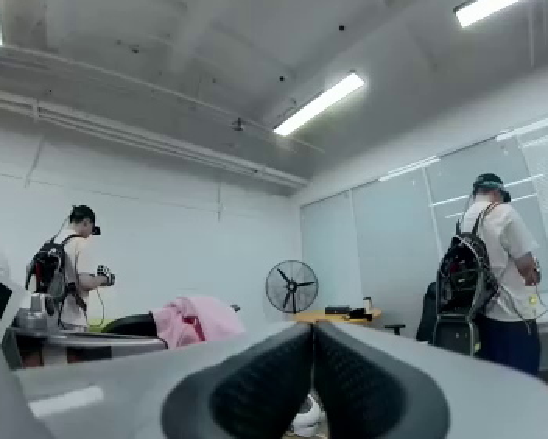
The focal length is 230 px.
Tell me if point [260, 319] is nearer to the camera than 8 m. Answer: yes
Tell me if the pink garment at [192, 316] is nearer to the camera than 0.8 m. Answer: yes
Tell me if point [262, 13] is nearer to the camera than 5 m. Answer: yes
